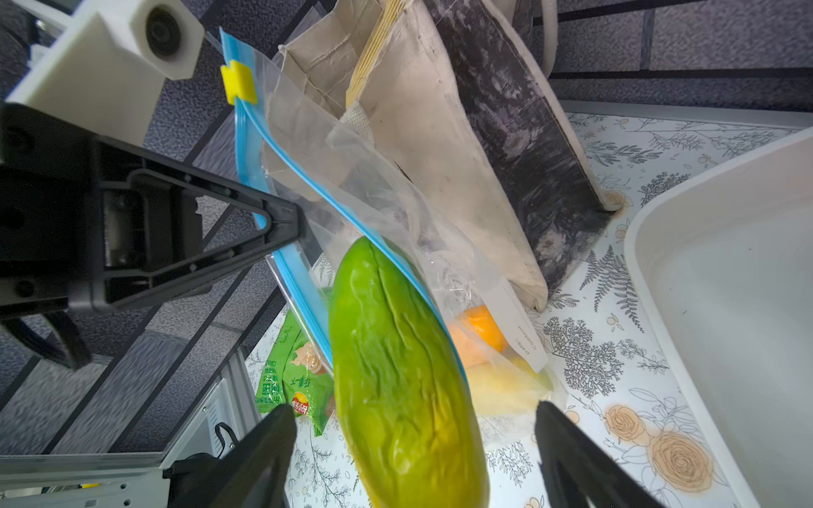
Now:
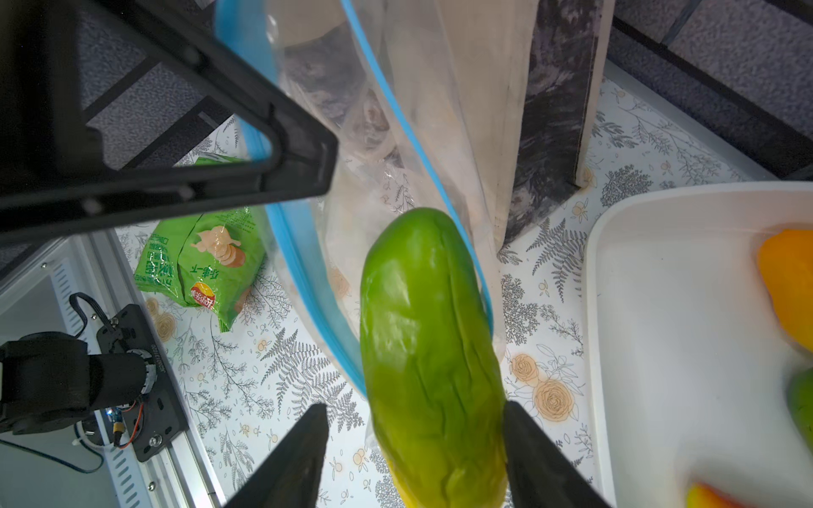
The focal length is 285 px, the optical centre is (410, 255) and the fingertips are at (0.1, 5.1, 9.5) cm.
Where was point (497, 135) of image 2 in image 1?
[487, 194]
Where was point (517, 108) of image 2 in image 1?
[486, 168]
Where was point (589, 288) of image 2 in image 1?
[645, 304]
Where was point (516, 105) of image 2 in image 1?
[485, 167]
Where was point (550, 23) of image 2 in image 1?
[501, 105]
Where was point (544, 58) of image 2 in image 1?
[510, 128]
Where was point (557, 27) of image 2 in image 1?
[507, 105]
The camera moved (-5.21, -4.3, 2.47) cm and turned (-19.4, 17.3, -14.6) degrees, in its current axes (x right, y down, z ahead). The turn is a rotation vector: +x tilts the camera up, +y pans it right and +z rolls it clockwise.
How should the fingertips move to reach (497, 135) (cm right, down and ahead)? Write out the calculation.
In image 1: (487, 194)
Lens distortion: small
Without the rotation = (487, 194) rotated by (19.4, -17.3, 14.6) degrees = (430, 100)
Disparity in x = 430 - 497 = -67 px
Pixels from centre = 430 - 410 = 20 px
Depth = (focal length * move right - pixels from centre * move ahead) / disparity = (285 * (-5.21) - 20 * 2.47) / (-67) = (-1484.85 - 49.4) / (-67) = -1534.25 / (-67) = 22.9 cm
Right of the camera: about 7.0 cm
Down from the camera: about -9.0 cm
From the fingertips = (right, down, depth) - fingertips = (7.0, -9.0, 22.9) - (0.1, 5.1, 9.5) = (6.9, -14.1, 13.4) cm
Between the fingers? no
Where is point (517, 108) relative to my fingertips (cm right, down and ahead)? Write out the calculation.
In image 1: (486, 168)
Lens distortion: small
Without the rotation = (486, 168) rotated by (19.4, -17.3, 14.6) degrees = (438, 69)
Disparity in x = 438 - 517 = -79 px
Pixels from centre = 438 - 410 = 28 px
Depth = (focal length * move right - pixels from centre * move ahead) / disparity = (285 * (-5.21) - 28 * 2.47) / (-79) = (-1484.85 - 69.16) / (-79) = -1554.01 / (-79) = 19.7 cm
Right of the camera: about 7.4 cm
Down from the camera: about -9.5 cm
From the fingertips = (right, down, depth) - fingertips = (7.4, -9.5, 19.7) - (0.1, 5.1, 9.5) = (7.3, -14.6, 10.2) cm
Between the fingers? no
